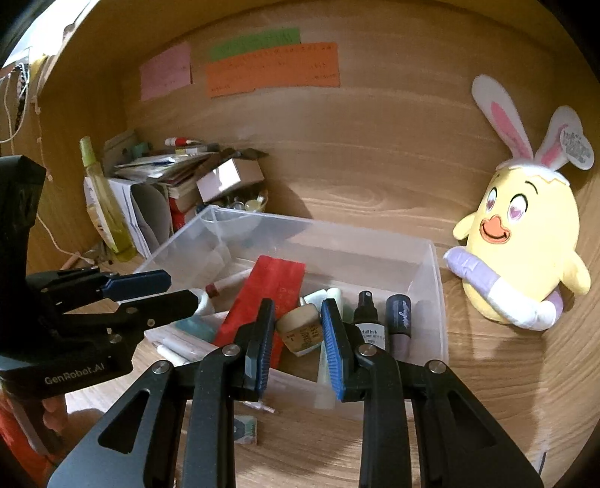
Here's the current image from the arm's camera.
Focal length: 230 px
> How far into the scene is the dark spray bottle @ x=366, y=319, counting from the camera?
about 17.6 centimeters
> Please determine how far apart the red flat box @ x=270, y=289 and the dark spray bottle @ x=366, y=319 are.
about 9.6 centimeters
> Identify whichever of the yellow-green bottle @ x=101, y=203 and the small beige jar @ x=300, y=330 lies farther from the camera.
the yellow-green bottle
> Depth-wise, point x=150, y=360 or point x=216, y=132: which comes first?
point x=150, y=360
